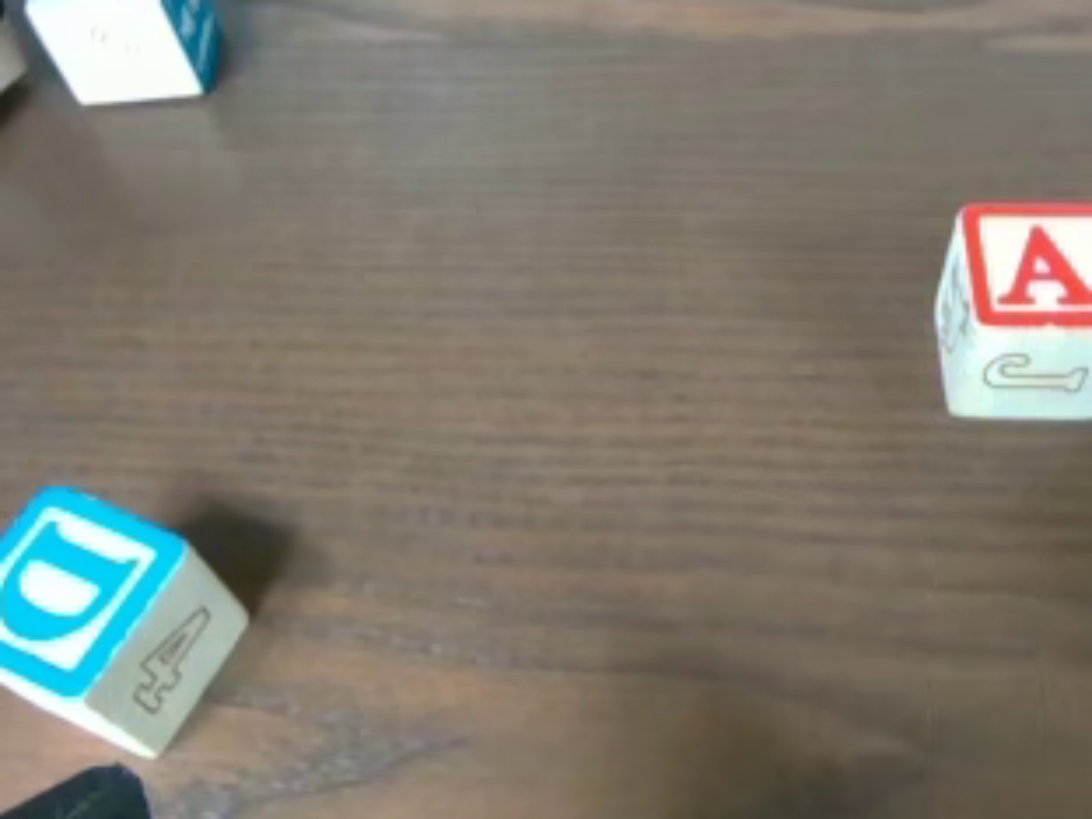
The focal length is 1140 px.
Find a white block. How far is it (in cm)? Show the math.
Location: (120, 5)
Edges: (34, 22), (211, 7)
Size in the image = sqrt((211 - 34)^2 + (22 - 7)^2) = 178 px
Real size: about 3.9 cm
Depth = focal length * real size / size in the image = 1140 * 3.9 / 178 = 25.0 cm
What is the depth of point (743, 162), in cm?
26.3
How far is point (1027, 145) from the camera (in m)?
0.265
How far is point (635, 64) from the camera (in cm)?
28.2
